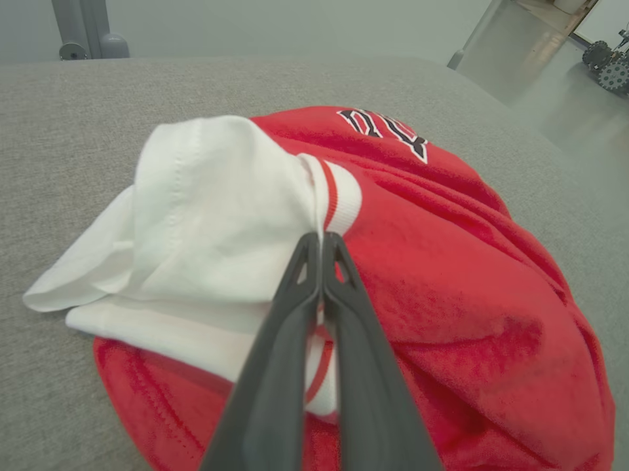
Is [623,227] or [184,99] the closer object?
[184,99]

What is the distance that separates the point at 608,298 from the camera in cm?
24.3

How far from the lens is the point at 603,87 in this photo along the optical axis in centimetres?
212.8

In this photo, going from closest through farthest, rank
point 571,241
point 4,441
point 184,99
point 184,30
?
point 4,441 < point 184,99 < point 571,241 < point 184,30

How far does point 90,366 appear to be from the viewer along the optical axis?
0.118m

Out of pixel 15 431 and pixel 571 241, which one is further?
pixel 571 241

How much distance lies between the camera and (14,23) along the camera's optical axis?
374 mm

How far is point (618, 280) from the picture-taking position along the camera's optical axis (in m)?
0.263

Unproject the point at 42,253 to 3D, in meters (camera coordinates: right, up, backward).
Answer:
(-0.118, -0.008, -0.134)

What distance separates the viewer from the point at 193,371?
11.9cm

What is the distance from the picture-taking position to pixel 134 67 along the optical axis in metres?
0.227

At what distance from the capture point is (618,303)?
244mm

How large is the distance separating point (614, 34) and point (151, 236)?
3678 mm

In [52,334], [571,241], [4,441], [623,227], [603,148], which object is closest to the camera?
[4,441]

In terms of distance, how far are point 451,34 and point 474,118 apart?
64.3 cm

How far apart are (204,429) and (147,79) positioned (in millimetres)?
228

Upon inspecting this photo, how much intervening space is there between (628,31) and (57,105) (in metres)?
3.338

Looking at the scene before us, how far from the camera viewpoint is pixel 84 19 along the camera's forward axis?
0.415m

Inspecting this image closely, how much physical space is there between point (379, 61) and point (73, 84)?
12.78 inches

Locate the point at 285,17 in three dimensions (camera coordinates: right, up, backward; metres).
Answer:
(-0.054, 0.412, -0.579)

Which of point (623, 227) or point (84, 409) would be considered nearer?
point (84, 409)

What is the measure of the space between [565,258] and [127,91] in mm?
352

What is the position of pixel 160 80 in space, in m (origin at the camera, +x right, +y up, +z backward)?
(-0.113, 0.114, -0.226)
